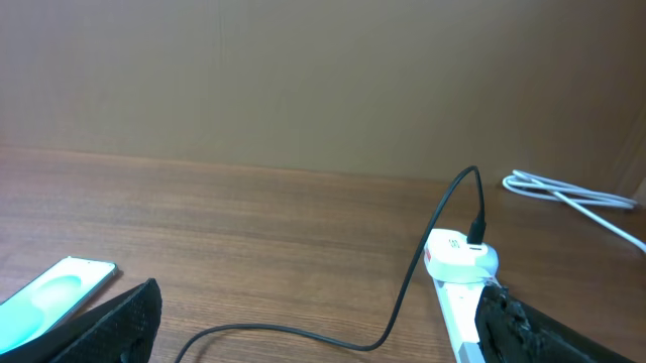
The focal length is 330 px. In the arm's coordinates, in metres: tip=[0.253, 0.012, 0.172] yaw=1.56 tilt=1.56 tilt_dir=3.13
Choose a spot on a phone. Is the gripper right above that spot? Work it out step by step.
Phone: at (55, 295)
Going straight down, the gripper lands: below the image
Offset right in the image ≈ -0.250 m
Offset up in the image ≈ 0.166 m
Image right, in the arm's axes = (cos(yaw), sin(yaw)) = (cos(1.56), sin(1.56)) = (0.011, 1.000)
Image up, in the arm's axes = (-sin(yaw), cos(yaw)) = (-1.000, 0.011)
Move = offset right * image right + offset up * image up = -0.250 * (0.011, 1.000) + 0.166 * (-1.000, 0.011) = (-0.169, -0.248) m
Target = tip + move = (0.253, 0.012) + (-0.169, -0.248) = (0.084, -0.236) m
Distance to move = sqrt((-0.169)^2 + (-0.248)^2) = 0.300 m
Lined up (within 0.02 m)? 0.300 >= 0.02, so no
